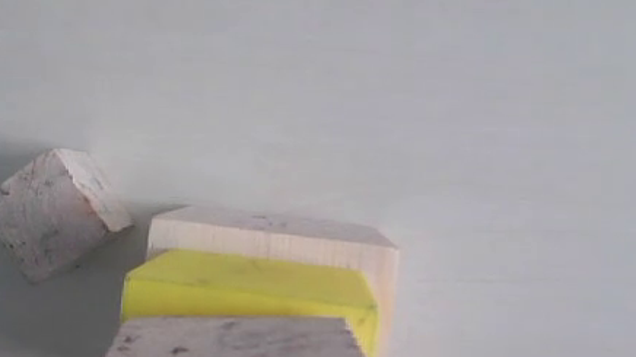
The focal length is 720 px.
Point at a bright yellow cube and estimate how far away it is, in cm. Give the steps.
Pixel: (187, 281)
Endpoints: (127, 276), (378, 317)
Apparent size = √((378 − 127)² + (317 − 276)²) = 254 px
Physical size ≈ 5.9 cm
Distance = focal length × physical size ÷ apparent size = 720 × 5.9 ÷ 254 = 16.7 cm
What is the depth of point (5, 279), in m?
0.327
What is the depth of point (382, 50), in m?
0.288
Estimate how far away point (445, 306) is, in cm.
29.8
